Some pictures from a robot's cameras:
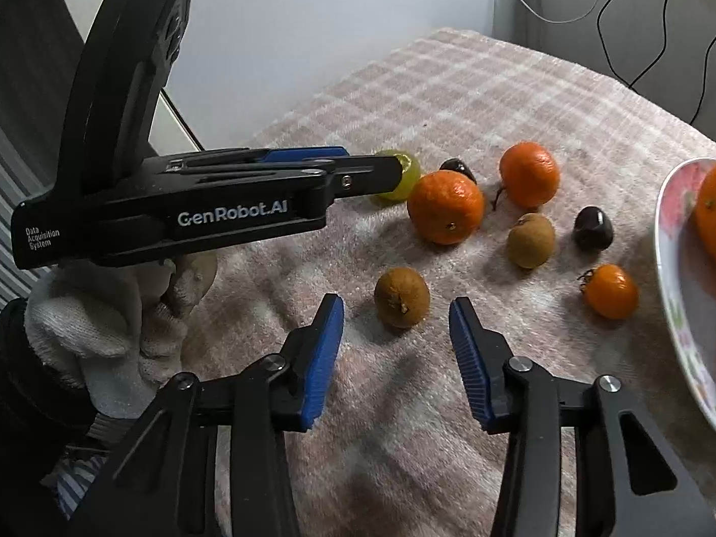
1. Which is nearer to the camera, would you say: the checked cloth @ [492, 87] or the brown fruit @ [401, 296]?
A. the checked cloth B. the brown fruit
B
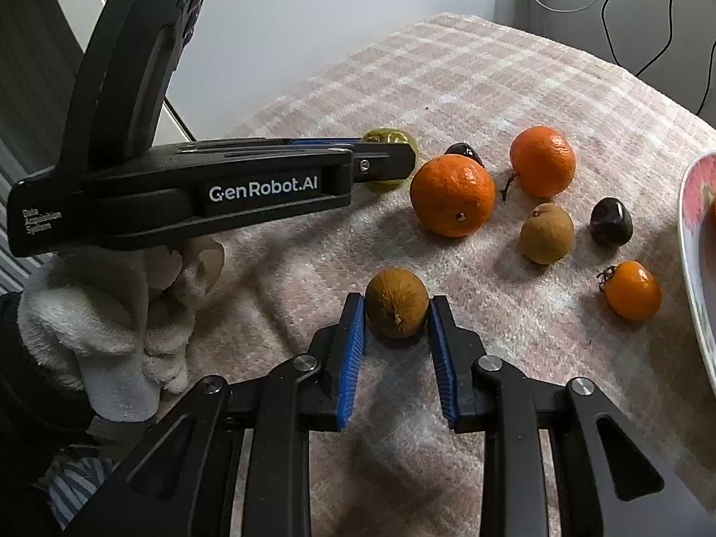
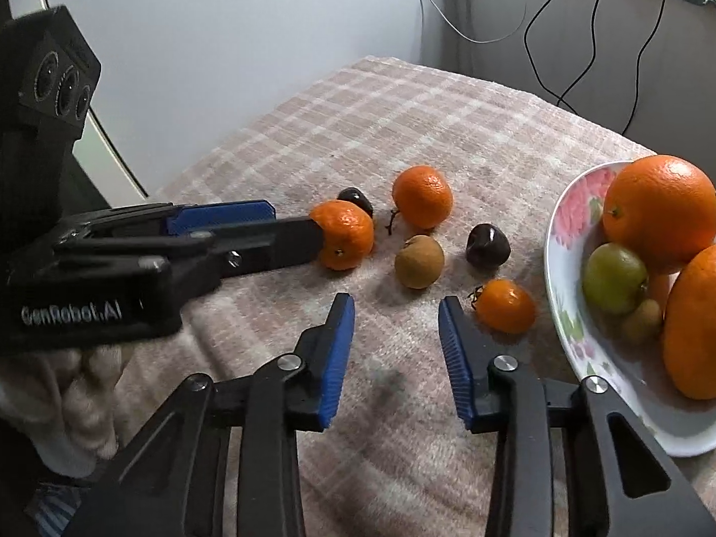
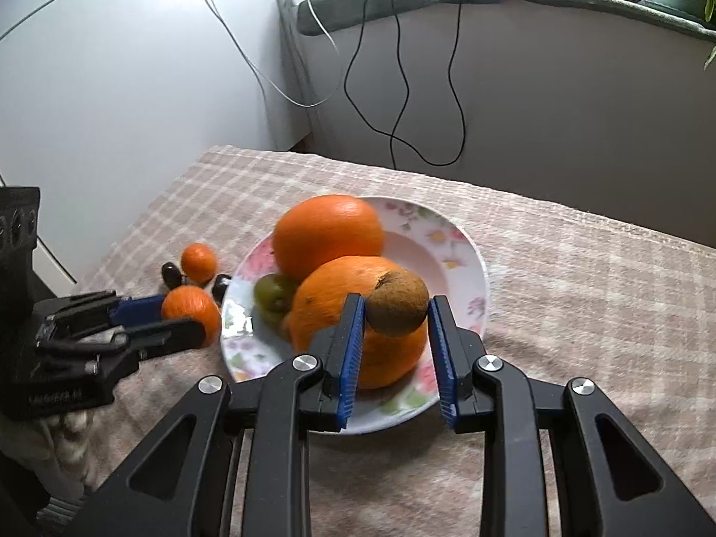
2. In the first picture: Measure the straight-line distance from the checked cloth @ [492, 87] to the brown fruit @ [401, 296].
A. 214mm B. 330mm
A
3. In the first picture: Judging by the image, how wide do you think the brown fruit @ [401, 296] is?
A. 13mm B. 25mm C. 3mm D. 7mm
B
